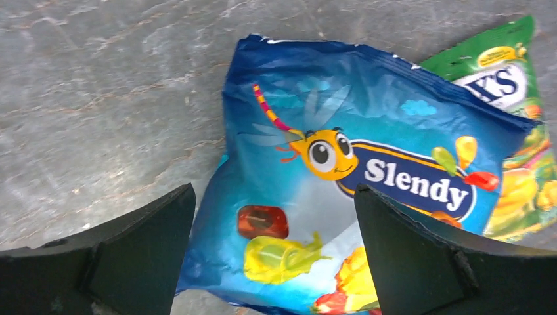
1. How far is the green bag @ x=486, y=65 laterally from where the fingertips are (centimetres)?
From here, 16 centimetres right.
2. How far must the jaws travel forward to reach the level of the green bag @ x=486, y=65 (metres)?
The green bag @ x=486, y=65 is 0.11 metres ahead.
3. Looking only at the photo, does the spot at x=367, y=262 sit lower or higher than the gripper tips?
The spot at x=367, y=262 is lower in the photo.
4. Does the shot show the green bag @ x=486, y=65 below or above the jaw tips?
The green bag @ x=486, y=65 appears above the jaw tips in the shot.
